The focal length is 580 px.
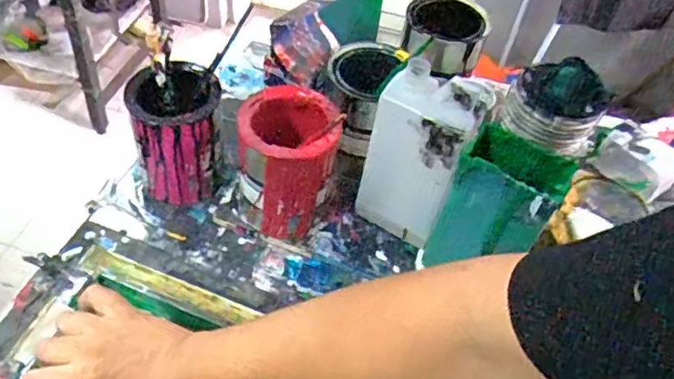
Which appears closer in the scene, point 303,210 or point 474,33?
point 303,210

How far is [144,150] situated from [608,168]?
0.633 meters

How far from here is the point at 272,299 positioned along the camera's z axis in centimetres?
65.9

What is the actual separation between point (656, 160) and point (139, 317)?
69.3 centimetres

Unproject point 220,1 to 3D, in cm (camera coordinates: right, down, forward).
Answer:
(-46.4, -74.9, 224.5)

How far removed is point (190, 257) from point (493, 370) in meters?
0.415

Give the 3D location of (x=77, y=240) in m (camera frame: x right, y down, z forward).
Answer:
(-0.314, 0.062, 0.684)

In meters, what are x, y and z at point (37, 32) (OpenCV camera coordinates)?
(-0.968, -0.507, 1.781)

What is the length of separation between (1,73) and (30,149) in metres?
0.549

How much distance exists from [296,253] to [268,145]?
0.507ft

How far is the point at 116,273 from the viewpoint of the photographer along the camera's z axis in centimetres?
60.1

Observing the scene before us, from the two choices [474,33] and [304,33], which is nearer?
[304,33]

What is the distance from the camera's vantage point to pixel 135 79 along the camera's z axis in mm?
622

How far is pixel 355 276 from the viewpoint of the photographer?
0.674 metres

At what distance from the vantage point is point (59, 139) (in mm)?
1939

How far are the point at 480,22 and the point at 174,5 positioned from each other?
5.457 feet

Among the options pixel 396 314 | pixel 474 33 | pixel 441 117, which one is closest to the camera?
pixel 396 314

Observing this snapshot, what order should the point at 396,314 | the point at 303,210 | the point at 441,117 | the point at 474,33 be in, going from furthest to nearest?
the point at 474,33, the point at 303,210, the point at 441,117, the point at 396,314

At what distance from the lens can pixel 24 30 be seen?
70.06 inches

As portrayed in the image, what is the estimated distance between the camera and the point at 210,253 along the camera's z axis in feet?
2.237

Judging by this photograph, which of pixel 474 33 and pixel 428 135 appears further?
pixel 474 33

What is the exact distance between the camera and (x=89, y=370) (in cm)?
44.3

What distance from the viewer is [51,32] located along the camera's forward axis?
1.772 m
